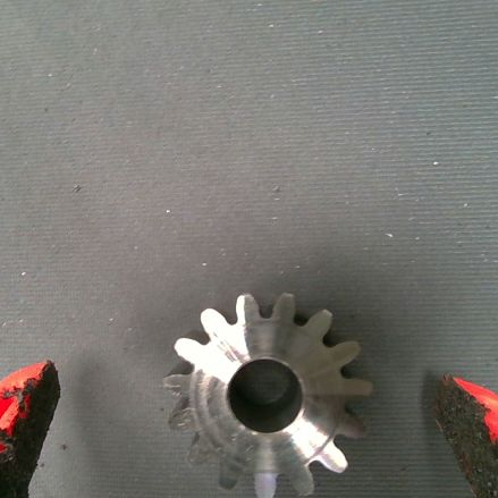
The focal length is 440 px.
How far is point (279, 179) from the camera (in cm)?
11.3
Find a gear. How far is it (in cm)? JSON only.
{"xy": [263, 394], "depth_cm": 10.6}
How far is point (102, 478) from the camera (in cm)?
11.4
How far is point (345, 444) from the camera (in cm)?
10.8
